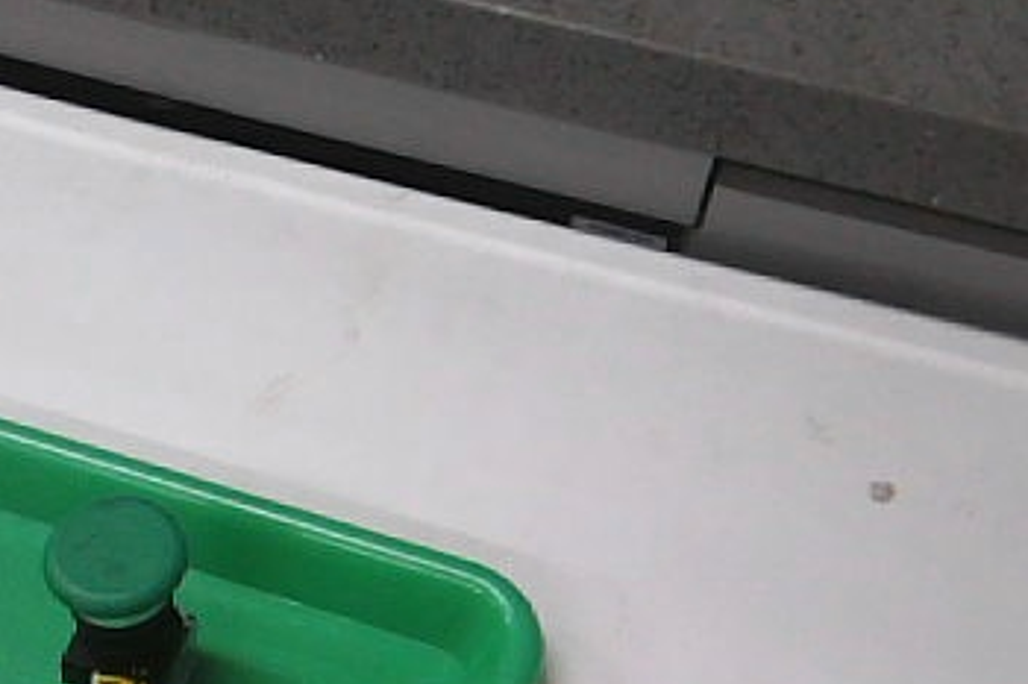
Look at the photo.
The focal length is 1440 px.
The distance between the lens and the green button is 38.6 cm.
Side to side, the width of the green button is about 3.7 cm.
